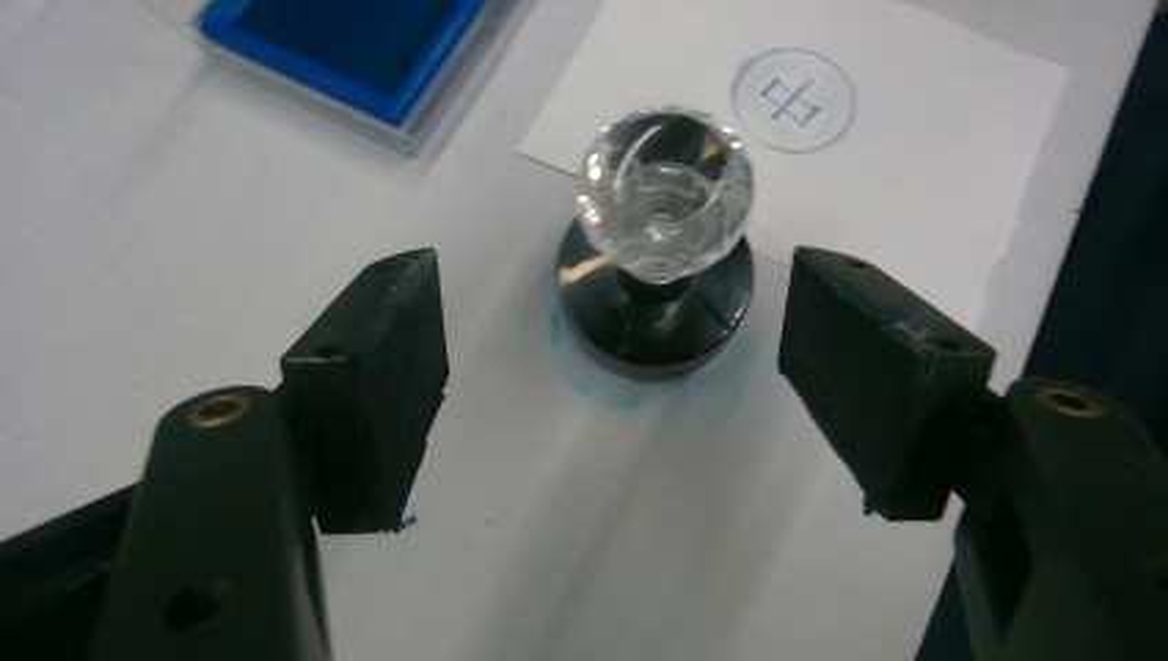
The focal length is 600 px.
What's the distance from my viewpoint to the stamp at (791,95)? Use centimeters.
19.6
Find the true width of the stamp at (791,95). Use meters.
0.039
